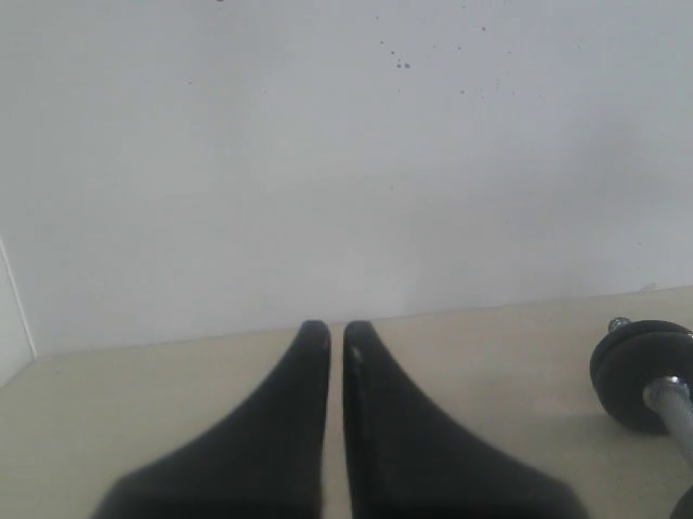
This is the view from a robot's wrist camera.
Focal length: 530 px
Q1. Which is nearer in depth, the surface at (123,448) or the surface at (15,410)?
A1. Looking at the surface at (123,448) and the surface at (15,410), what sits nearer the lens is the surface at (123,448).

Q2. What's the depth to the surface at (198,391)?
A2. The distance from the camera to the surface at (198,391) is 23.2 inches.

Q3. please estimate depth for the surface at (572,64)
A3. By my estimate, the surface at (572,64) is 23.7 inches from the camera.

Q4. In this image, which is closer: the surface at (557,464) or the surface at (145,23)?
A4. Measured from the camera, the closer of the surface at (557,464) and the surface at (145,23) is the surface at (557,464).

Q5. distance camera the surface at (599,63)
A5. The estimated depth of the surface at (599,63) from the camera is 23.7 inches.

